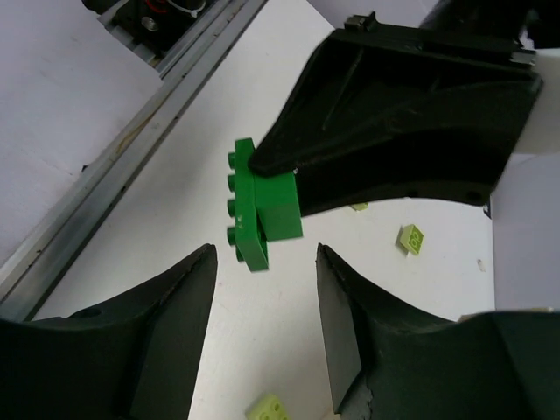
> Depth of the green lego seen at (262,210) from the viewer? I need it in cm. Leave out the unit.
15.8
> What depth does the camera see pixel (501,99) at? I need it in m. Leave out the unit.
0.137
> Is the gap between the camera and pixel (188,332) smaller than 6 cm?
No
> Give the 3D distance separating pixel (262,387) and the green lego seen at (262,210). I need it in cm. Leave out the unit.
28.0
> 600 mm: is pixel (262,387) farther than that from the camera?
No
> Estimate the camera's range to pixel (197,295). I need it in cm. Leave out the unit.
11.5
